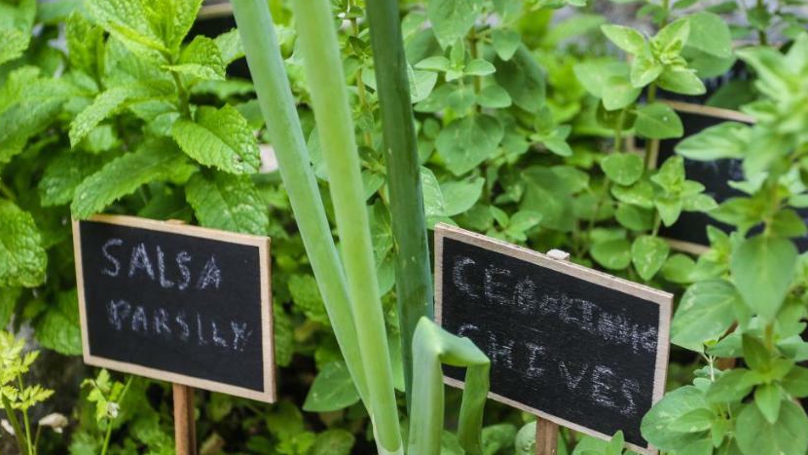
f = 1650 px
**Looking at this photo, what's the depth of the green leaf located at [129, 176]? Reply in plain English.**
I'd say 0.707 metres.

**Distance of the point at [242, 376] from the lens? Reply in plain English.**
I'd say 0.705 metres.

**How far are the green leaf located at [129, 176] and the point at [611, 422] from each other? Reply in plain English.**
About 0.231 metres.

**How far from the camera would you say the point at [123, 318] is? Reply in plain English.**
About 0.721 metres from the camera.

